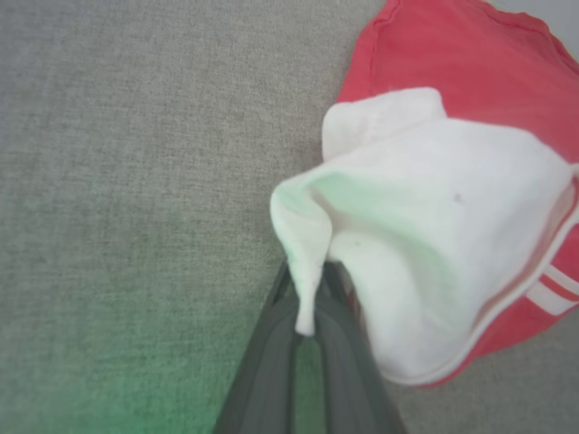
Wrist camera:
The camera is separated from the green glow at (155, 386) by 3.4 inches.
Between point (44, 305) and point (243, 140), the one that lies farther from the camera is point (243, 140).
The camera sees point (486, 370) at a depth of 4.0 inches.
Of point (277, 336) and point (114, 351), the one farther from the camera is point (114, 351).
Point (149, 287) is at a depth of 3.6 inches.
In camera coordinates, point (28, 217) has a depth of 3.6 inches.
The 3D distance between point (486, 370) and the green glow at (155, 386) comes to 4.3 inches.
